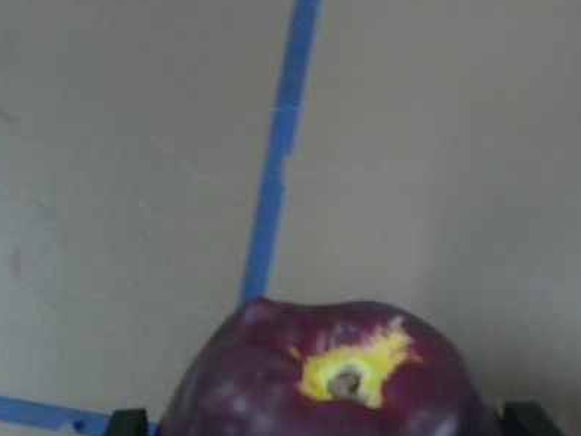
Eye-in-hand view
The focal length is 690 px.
Prompt: Can you tell if the point at (x=408, y=262) is more than 17 cm away from the camera?
Response: yes

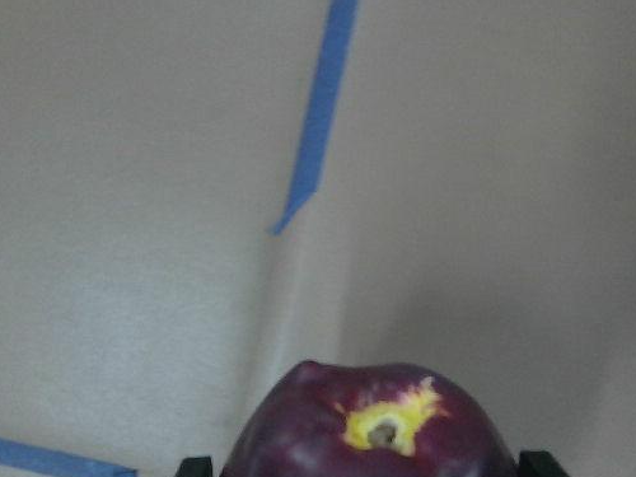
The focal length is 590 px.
Prompt: Can you tell if the point at (x=550, y=33) is more than 50 cm away from the camera?
Response: no

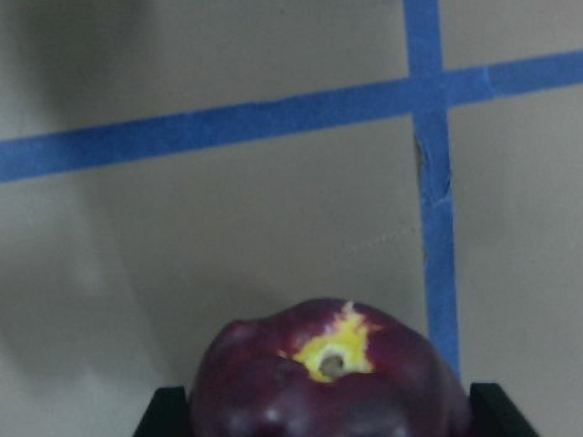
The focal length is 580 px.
Prompt: Can you tell if the point at (x=196, y=182) is more than 8 cm away from the camera?
Response: yes

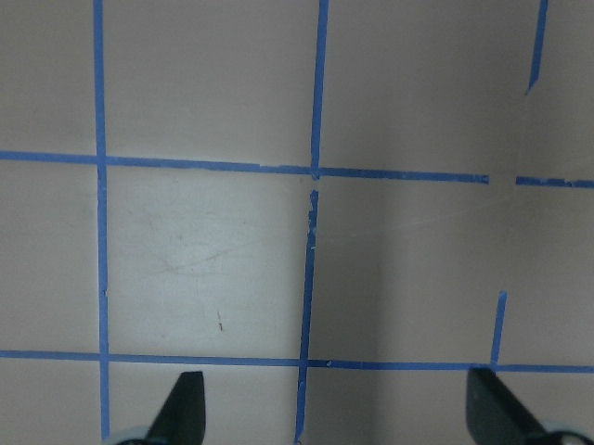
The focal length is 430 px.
Prompt: Can you tell if the point at (x=491, y=56) is more than 30 cm away from the camera?
Response: yes

